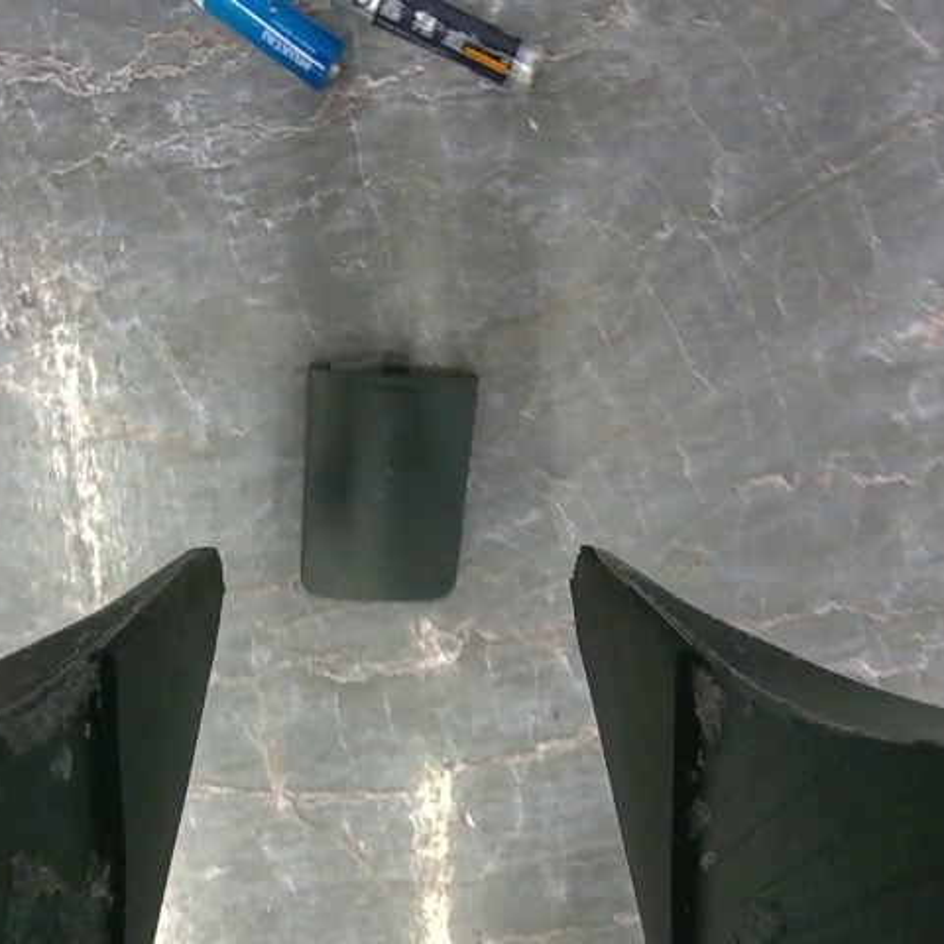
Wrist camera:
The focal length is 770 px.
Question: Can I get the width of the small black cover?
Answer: Looks like 0.037 m.

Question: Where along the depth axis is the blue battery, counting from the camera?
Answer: Maybe 0.144 m.

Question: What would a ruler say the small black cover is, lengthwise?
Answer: It's about 0.059 m long.

